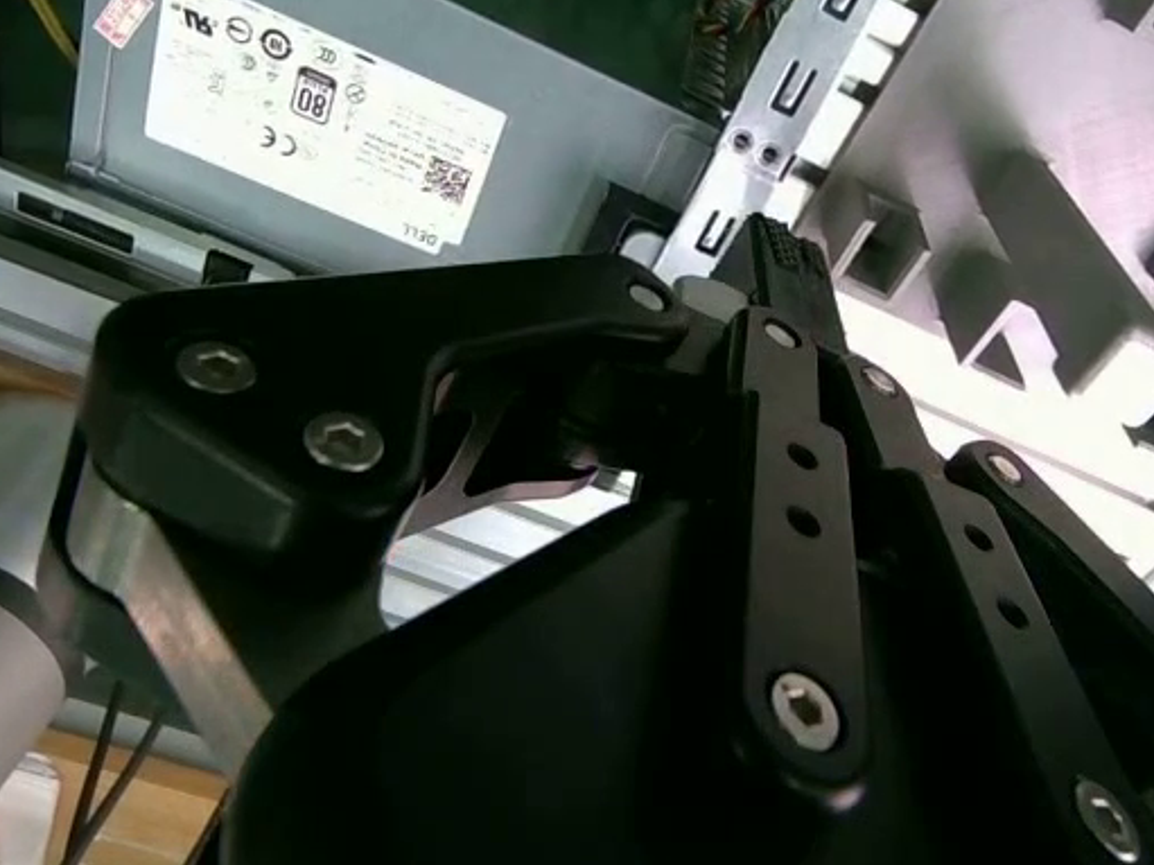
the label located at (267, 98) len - 3.0 inches
